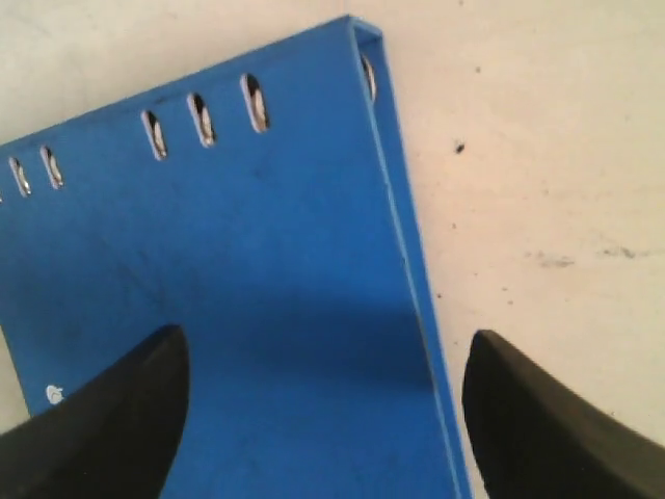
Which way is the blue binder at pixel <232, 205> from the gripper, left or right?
Left.
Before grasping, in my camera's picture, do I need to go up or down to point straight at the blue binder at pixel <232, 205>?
Up.
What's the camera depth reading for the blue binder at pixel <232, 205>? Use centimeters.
15.2 centimetres.
